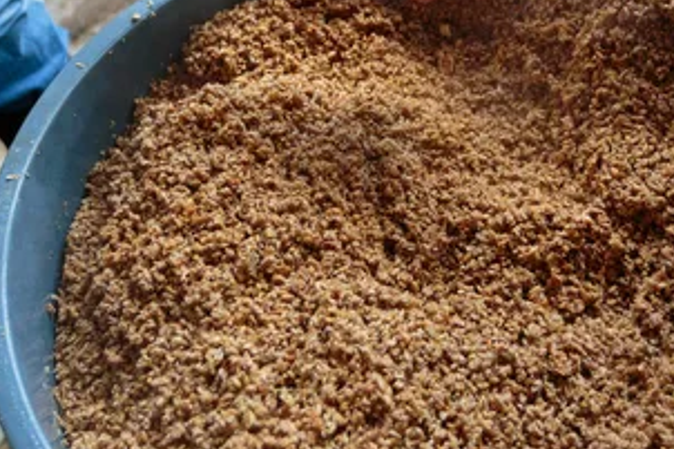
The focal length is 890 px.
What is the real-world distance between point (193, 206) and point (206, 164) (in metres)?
0.05

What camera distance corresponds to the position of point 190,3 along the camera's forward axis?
3.03ft

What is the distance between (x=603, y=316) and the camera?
73cm

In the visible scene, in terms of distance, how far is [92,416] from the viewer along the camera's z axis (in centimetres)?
76

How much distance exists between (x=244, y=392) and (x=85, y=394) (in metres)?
0.16

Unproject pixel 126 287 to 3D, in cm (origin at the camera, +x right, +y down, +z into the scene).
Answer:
(-18, 5, 79)

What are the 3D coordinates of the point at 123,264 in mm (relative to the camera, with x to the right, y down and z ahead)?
(-189, 35, 806)

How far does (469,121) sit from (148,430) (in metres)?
0.42

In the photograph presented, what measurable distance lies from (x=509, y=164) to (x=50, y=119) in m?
0.43

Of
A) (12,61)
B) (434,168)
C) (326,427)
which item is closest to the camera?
(326,427)

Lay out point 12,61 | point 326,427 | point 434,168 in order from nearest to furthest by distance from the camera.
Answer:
point 326,427 → point 434,168 → point 12,61

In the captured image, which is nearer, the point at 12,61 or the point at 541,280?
the point at 541,280

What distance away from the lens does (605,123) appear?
2.65 ft

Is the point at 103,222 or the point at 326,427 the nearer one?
the point at 326,427

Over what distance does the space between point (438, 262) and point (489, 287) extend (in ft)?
0.17

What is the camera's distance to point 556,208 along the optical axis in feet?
2.51

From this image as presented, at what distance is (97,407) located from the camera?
77cm

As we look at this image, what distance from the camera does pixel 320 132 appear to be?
85 cm

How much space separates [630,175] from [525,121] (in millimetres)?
137

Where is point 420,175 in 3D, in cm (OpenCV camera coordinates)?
(8, -5, 82)

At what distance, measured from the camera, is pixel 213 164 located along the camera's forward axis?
84 cm

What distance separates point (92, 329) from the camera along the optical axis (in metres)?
0.81
